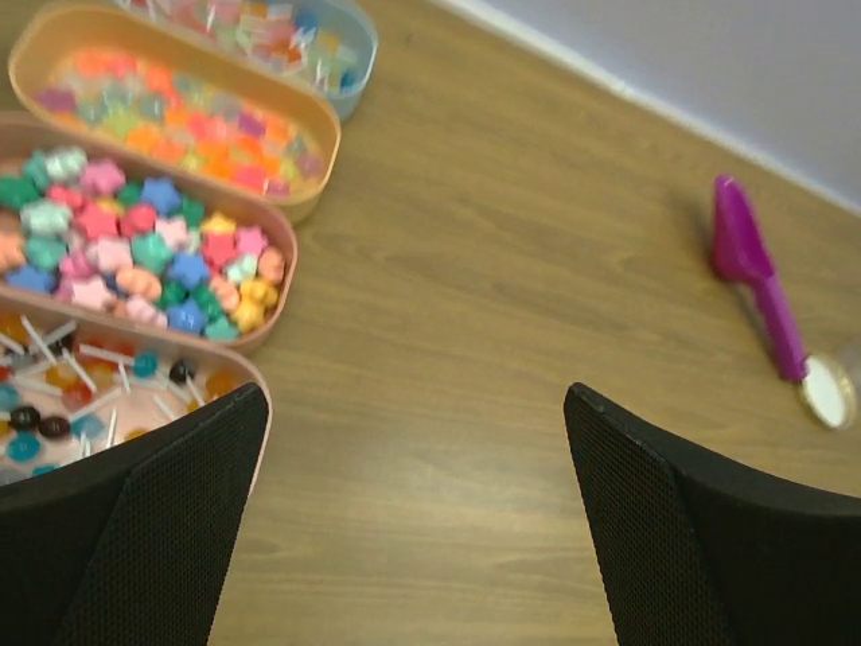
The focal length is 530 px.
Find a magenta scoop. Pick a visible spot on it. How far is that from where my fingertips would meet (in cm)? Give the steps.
Where the fingertips would meet: at (411, 395), depth: about 14.9 cm
Magenta scoop: at (740, 255), depth: about 54.1 cm
Ahead = object depth - fingertip depth = 54.1 - 14.9 = 39.2 cm
Right of the fingertips: about 32.4 cm
Down from the fingertips: about -9.6 cm
Distance = sqrt(ahead^2 + right^2 + down^2) = sqrt(39.2^2 + 32.4^2 + (-9.6)^2) = 51.8 cm
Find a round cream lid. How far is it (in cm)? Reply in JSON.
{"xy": [826, 386], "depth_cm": 59.0}
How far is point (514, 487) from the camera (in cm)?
38.7
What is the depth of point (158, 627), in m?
0.093
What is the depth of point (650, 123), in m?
0.625
